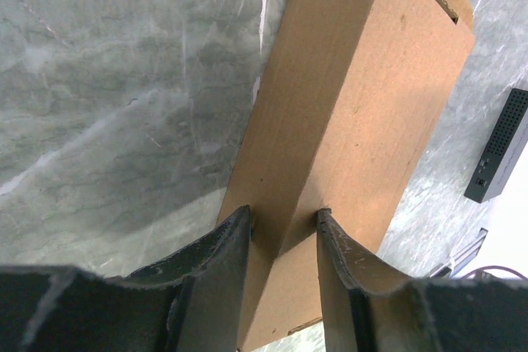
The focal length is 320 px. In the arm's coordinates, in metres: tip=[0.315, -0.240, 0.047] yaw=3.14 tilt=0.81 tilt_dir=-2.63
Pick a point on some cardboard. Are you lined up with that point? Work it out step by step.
Cardboard: at (368, 58)
Spot straight below the gripper: (284, 215)
Gap right in the picture: about 0.032 m
Gap up in the picture: about 0.068 m
Picture right, in the arm's axes = (cos(yaw), sin(yaw)) = (cos(3.14), sin(3.14)) = (-1.000, 0.002)
Picture up, in the arm's axes = (-sin(yaw), cos(yaw)) = (-0.002, -1.000)
Move = gap right * picture right + gap up * picture up = 0.032 * (-1.000, 0.002) + 0.068 * (-0.002, -1.000) = (-0.032, -0.068) m
New position = tip + move = (0.315, -0.240) + (-0.032, -0.068) = (0.283, -0.308) m
Length of the move = sqrt((-0.032)^2 + (-0.068)^2) = 0.075 m
Lined up (within 0.02 m)? 0.075 >= 0.02, so no
